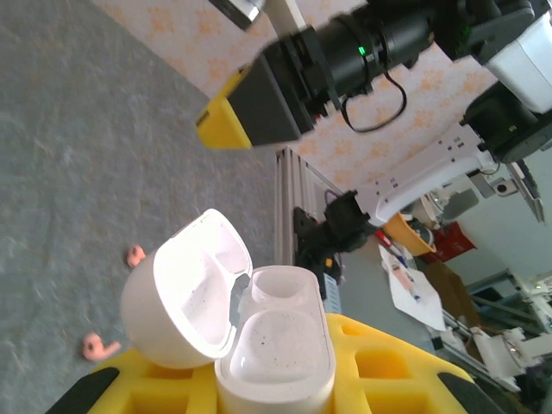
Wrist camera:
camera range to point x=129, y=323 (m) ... 0.05
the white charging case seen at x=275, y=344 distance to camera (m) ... 0.06
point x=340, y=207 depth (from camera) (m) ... 0.58
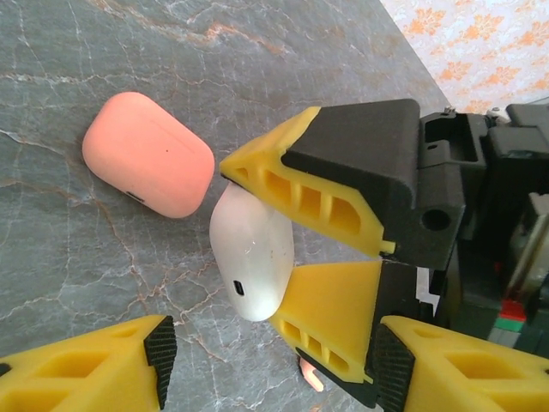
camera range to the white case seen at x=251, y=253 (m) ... 0.12
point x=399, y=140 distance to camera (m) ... 0.09
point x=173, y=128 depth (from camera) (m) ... 0.16
